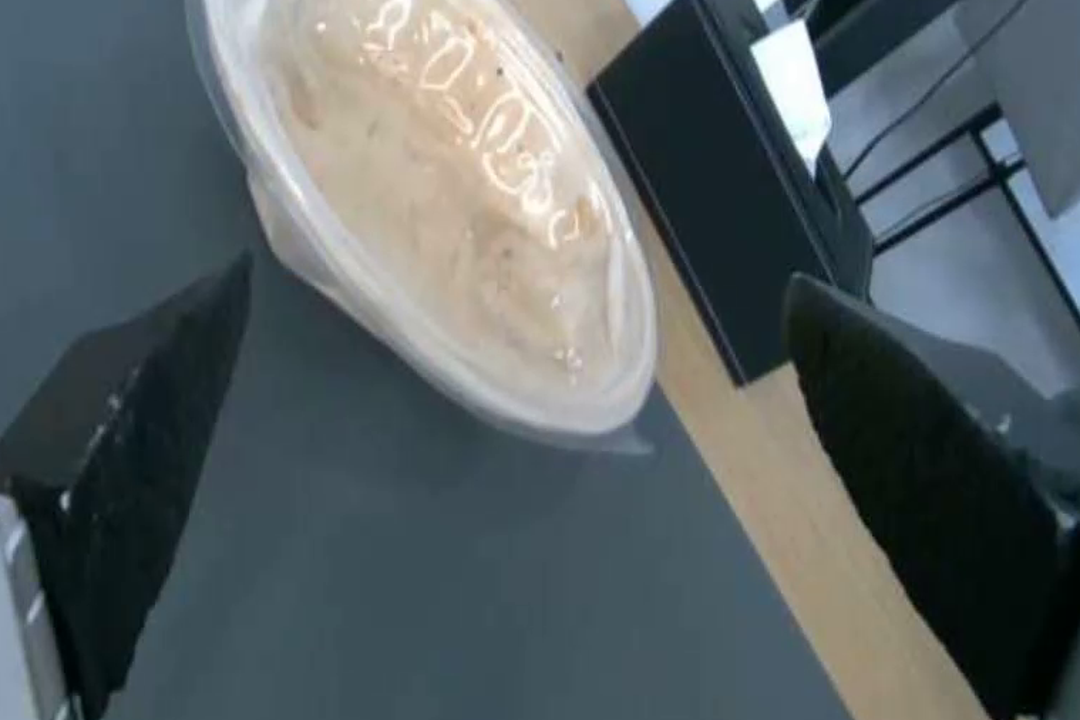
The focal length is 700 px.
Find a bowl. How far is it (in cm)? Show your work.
Pixel: (434, 155)
Edge pixels: (269, 241), (579, 106)
Span in pixels = sqrt((579 - 269)^2 + (241 - 106)^2) = 338 px
Real span: about 14.8 cm
Distance from the camera = focal length * real span / span in pixels = 700 * 14.8 / 338 = 30.7 cm
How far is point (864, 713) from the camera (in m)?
0.464
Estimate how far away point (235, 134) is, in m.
0.201
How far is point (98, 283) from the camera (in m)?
0.227
